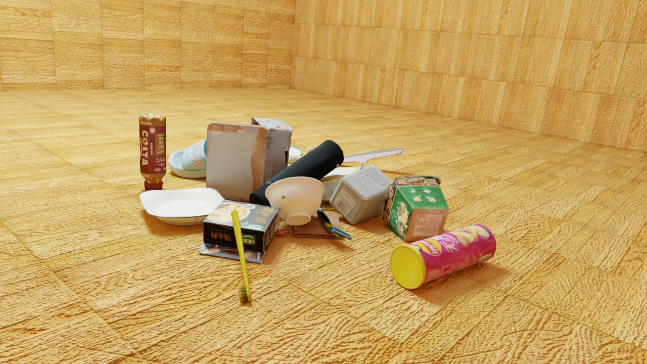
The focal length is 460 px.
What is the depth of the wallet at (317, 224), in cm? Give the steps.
Edges: (292, 228), (342, 228)
Physical size ≈ 10.3 cm
Size in the image = 342 − 292 = 50 px
Distance = focal length × physical size / size in the image = 460 × 10.3 / 50 = 94.8 cm
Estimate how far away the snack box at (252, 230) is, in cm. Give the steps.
Edges: (203, 221), (275, 233)
Physical size ≈ 13.0 cm
Size in the image = √((275 − 203)² + (233 − 221)²) = 73 px
Distance = focal length × physical size / size in the image = 460 × 13.0 / 73 = 81.9 cm
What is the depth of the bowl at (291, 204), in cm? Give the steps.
Edges: (265, 192), (324, 192)
Physical size ≈ 11.4 cm
Size in the image = 324 − 265 = 59 px
Distance = focal length × physical size / size in the image = 460 × 11.4 / 59 = 88.9 cm
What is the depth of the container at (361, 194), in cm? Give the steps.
Edges: (386, 175), (344, 218)
Physical size ≈ 13.1 cm
Size in the image = √((386 − 344)² + (218 − 175)²) = 60 px
Distance = focal length × physical size / size in the image = 460 × 13.1 / 60 = 100.4 cm
